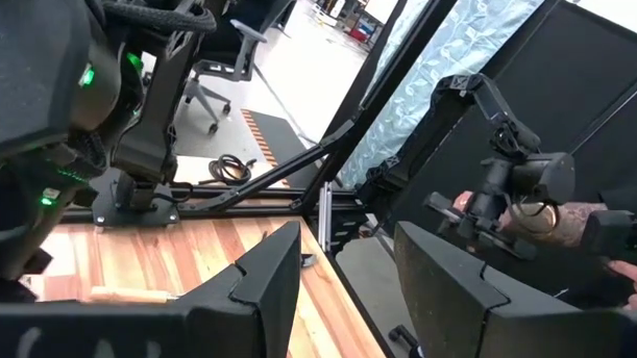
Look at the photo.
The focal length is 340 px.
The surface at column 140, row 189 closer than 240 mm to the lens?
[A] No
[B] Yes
A
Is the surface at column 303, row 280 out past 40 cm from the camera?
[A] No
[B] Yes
B
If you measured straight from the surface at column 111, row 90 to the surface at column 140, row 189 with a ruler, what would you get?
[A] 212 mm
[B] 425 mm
B
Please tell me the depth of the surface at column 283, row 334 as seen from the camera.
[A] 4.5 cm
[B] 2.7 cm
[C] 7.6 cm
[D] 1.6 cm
C
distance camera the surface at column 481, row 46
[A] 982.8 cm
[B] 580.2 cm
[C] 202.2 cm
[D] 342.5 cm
C
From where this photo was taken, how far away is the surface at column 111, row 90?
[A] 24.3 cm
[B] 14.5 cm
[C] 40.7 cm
B
